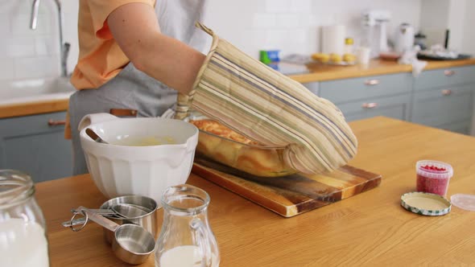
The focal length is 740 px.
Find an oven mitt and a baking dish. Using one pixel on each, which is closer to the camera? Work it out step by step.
Oven mitt: at (270, 108), depth ≈ 121.1 cm
Baking dish: at (241, 154), depth ≈ 140.3 cm
Depths: 121.1 < 140.3
Closer to the camera: oven mitt
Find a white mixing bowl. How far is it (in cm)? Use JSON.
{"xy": [138, 158], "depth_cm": 119.8}
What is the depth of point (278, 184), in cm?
139.6
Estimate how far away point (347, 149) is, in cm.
130.2
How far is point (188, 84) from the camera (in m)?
1.214
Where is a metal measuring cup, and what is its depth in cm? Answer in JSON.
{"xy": [138, 220], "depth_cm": 114.1}
